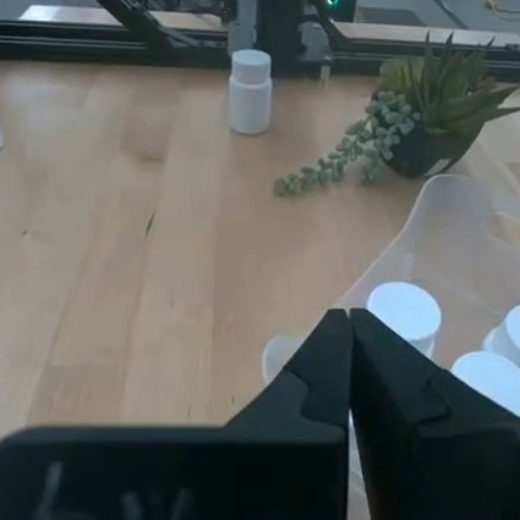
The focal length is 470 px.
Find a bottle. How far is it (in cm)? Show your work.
Location: (252, 84)
Edges: (250, 49), (250, 133)
Size in pixels = 133 − 49 = 84 px
Physical size ≈ 7.6 cm
Distance from the camera = focal length × physical size ÷ size in pixels = 470 × 7.6 ÷ 84 = 42.5 cm
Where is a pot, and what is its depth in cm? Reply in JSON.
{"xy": [425, 153], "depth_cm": 40.1}
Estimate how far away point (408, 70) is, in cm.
38.7
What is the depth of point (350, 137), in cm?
42.3
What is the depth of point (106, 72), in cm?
53.5
